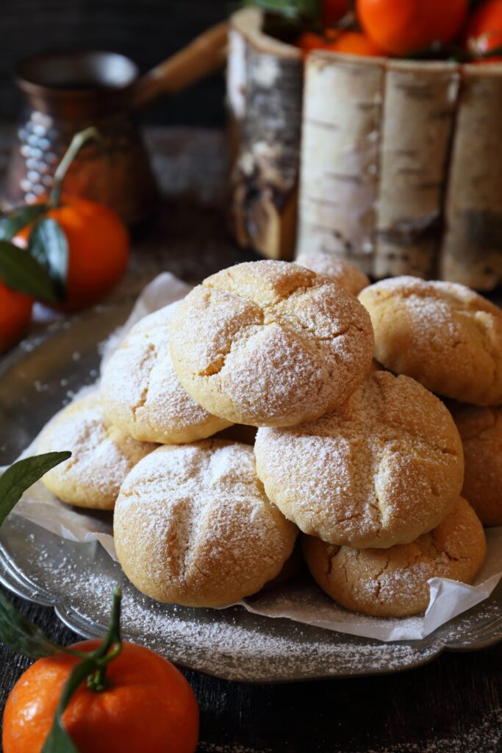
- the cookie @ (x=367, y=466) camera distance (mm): 388
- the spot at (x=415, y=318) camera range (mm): 420
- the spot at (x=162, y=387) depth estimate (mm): 416
